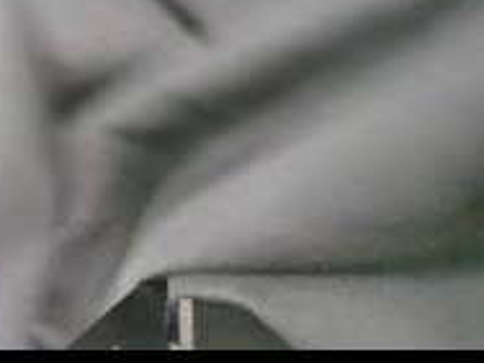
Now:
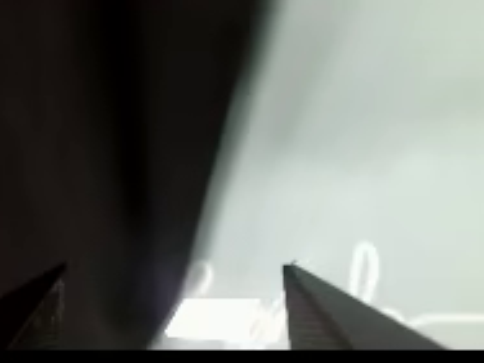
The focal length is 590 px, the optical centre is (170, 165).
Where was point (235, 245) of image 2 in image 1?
out of view
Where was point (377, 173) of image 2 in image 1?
out of view
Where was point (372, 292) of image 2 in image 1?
out of view
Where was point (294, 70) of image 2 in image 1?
out of view
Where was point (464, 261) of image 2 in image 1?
out of view
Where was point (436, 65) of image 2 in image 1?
out of view
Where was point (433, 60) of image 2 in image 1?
out of view
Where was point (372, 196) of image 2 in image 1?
out of view
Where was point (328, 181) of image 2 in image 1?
out of view
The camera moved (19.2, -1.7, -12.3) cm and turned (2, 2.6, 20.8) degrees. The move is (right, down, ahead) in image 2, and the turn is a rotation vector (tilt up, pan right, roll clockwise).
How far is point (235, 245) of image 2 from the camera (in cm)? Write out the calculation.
In image 1: out of view, so can't triangulate
Depth by eye ≈ 22.6 cm
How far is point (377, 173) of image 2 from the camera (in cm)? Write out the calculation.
In image 1: out of view, so can't triangulate
Depth by eye ≈ 18.4 cm
